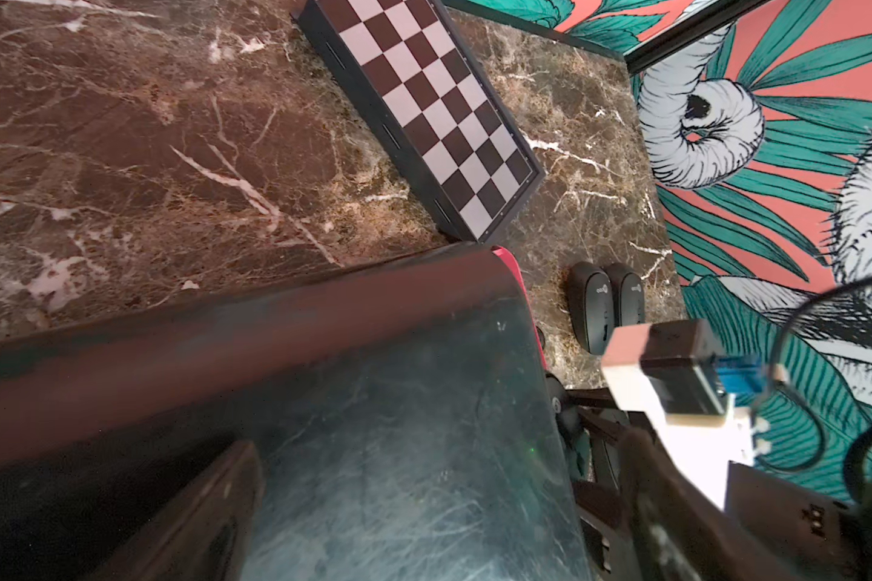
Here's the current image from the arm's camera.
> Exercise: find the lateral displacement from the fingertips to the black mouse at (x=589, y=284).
right by 16.6 cm
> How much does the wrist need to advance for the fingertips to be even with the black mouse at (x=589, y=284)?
30.5 cm
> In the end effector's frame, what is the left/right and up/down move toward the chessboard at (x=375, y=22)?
left by 5.0 cm, then up by 7.9 cm
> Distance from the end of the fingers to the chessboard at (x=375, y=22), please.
32.5 cm
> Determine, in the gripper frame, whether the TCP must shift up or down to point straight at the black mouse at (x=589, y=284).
down
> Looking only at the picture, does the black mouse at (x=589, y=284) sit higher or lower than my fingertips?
higher
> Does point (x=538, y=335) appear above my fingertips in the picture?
yes
